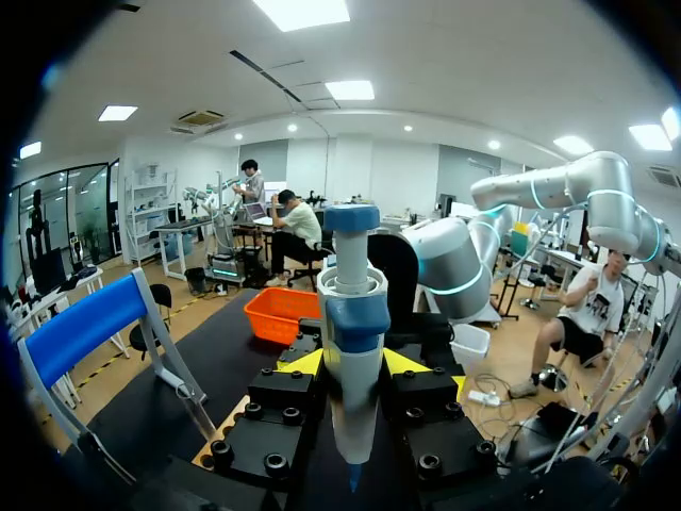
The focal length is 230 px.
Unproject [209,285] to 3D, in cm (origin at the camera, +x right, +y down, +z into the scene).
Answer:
(-179.7, 25.4, 245.8)

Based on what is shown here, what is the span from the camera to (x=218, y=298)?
2.20 m

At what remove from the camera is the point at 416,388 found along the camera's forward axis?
72mm

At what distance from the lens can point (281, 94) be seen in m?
2.46

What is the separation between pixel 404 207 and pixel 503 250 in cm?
318.2

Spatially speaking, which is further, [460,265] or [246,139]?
[246,139]

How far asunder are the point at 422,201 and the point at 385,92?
2.95m

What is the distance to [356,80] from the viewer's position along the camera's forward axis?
6.975ft

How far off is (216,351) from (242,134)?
5.28 m

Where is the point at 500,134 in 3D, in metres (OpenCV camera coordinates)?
(2.554, -2.237, 2.735)

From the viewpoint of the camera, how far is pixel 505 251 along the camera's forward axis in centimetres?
210.9

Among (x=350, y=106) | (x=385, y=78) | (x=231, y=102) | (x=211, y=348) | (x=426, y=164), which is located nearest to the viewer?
(x=211, y=348)

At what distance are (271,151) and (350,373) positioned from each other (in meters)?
6.33

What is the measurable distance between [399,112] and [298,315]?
364.4 cm

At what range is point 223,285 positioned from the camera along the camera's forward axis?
2403 mm

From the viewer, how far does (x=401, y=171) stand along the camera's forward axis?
4817 mm

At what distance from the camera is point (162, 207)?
3.32 m

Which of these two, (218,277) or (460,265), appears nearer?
(460,265)

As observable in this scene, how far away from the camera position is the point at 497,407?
3.377ft

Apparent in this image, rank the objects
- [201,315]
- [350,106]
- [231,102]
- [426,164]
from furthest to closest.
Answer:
[426,164], [350,106], [231,102], [201,315]

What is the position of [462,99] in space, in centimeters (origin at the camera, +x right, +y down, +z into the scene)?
(150.9, -225.1, 215.9)

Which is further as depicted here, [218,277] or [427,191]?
[427,191]

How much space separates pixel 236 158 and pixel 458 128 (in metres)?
5.84
